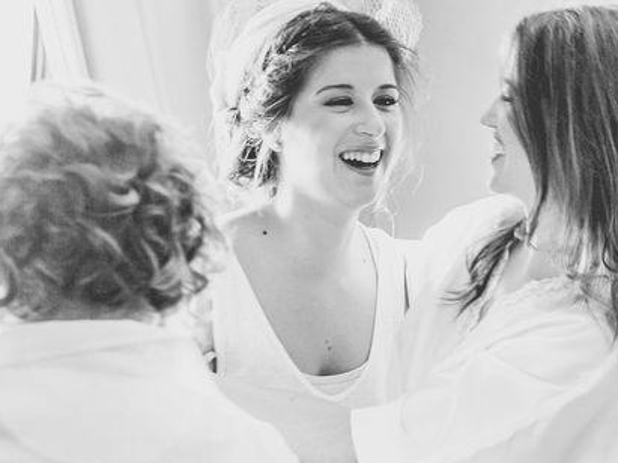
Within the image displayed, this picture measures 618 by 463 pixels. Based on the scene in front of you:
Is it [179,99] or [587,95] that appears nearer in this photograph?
[587,95]

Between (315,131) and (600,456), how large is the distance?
68 centimetres

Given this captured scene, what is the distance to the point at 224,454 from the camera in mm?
1039

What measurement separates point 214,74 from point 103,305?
131 centimetres

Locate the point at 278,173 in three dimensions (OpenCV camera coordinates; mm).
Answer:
(-45, -86, 2016)

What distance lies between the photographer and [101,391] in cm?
103

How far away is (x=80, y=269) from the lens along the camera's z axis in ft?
3.51

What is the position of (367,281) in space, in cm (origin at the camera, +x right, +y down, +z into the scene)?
(9, 8, 202)

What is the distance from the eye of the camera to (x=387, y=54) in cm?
200

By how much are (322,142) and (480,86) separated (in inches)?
39.7

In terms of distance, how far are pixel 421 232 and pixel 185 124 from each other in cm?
67

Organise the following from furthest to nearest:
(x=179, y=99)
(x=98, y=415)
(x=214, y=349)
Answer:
(x=179, y=99)
(x=214, y=349)
(x=98, y=415)

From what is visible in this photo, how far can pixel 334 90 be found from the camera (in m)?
1.93

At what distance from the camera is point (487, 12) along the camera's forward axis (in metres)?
2.84

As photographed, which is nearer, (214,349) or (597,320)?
(597,320)

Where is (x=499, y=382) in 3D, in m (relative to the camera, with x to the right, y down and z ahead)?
(0.21, 0.17, 1.46)

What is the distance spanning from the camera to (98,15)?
2.41 meters

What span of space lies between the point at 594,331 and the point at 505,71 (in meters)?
0.34

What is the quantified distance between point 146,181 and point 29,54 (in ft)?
5.01

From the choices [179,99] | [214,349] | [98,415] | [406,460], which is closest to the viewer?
[98,415]

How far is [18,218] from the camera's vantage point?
1.06 meters

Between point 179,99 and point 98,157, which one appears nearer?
point 98,157

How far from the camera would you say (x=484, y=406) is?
4.78ft
